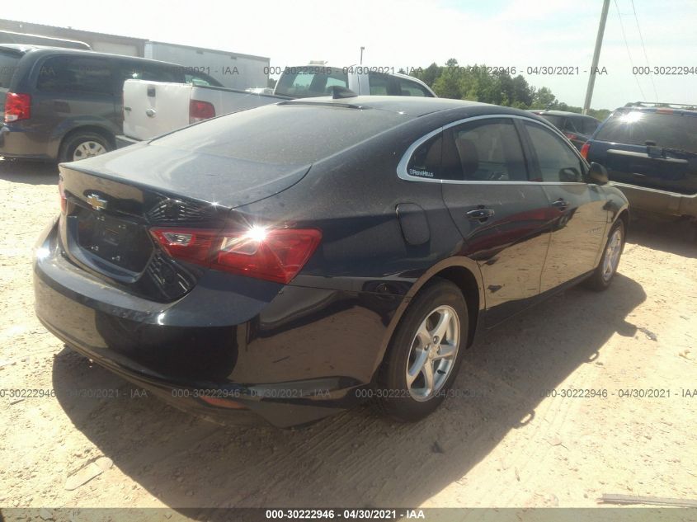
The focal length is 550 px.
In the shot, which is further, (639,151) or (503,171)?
(639,151)

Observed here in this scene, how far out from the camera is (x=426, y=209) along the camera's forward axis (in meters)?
2.67

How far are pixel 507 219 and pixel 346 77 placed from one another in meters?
5.60

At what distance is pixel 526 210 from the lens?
3.42 m

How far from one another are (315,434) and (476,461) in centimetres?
81

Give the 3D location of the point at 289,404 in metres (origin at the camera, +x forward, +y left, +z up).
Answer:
(2.18, 0.23, -0.57)

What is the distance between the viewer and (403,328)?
2582 mm

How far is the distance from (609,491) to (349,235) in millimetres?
1720

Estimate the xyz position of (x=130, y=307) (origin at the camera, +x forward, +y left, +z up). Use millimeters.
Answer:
(2195, 870, -185)

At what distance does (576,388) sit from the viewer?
3457 mm

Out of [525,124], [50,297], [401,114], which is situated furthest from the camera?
[525,124]

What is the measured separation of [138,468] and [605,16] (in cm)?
2281

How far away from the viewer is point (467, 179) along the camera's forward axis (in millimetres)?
3053

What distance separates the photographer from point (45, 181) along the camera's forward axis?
7742 mm

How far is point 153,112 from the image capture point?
6766 millimetres

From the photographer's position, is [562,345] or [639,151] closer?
[562,345]

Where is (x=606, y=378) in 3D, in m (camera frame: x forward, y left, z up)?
(3.63, -1.70, -0.77)

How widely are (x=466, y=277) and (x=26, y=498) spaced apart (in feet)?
7.50

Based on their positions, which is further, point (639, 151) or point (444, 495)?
point (639, 151)

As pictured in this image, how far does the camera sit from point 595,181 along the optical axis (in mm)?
4504

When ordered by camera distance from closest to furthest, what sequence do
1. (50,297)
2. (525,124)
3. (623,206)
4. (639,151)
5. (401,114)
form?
(50,297)
(401,114)
(525,124)
(623,206)
(639,151)

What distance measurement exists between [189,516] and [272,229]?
1206mm

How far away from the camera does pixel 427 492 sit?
246 centimetres
